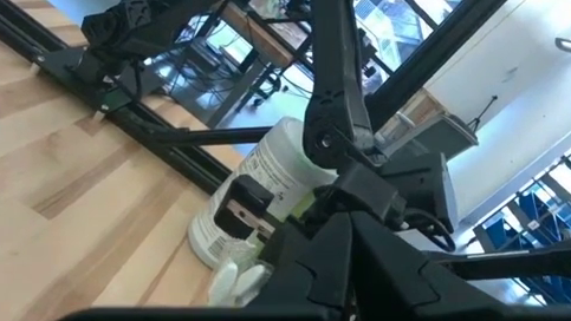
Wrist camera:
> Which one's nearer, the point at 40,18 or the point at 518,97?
The point at 40,18.
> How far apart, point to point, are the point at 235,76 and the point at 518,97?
328.6 cm.
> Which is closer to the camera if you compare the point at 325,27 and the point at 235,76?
The point at 325,27.
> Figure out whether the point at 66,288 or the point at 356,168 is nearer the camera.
The point at 356,168.
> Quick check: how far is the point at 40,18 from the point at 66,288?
52.6 cm.
